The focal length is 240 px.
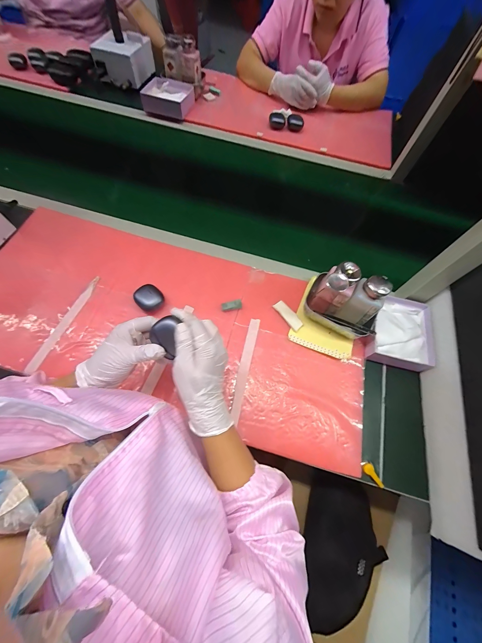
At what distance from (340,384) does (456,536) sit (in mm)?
243

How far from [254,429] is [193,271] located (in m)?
0.344

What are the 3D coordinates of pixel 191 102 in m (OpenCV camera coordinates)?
(-0.166, -0.741, 0.824)

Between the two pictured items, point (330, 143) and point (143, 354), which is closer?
point (143, 354)

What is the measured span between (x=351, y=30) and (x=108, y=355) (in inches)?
51.09

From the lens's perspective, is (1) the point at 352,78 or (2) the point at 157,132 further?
(1) the point at 352,78

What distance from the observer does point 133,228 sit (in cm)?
59.7

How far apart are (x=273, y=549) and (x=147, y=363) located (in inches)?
12.97

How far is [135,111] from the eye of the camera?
32.47 inches

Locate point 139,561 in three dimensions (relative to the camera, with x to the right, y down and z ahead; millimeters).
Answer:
(-70, 165, 168)

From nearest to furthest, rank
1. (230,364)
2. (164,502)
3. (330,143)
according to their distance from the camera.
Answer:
1. (164,502)
2. (230,364)
3. (330,143)

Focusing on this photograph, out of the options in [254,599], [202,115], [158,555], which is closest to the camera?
[254,599]

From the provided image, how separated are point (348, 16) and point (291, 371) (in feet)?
3.952

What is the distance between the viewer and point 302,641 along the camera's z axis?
0.214 metres

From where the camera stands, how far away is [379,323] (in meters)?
0.503

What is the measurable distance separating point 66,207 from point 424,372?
88.5 cm

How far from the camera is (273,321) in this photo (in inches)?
19.75

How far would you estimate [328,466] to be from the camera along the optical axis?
1.327 ft

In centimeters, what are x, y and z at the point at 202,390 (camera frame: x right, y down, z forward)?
(-4.7, 8.3, 29.6)

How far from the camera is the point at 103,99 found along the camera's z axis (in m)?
0.894

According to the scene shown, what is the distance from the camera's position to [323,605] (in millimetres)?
457

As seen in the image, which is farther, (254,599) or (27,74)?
(27,74)

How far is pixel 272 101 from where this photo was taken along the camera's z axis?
90.8 cm
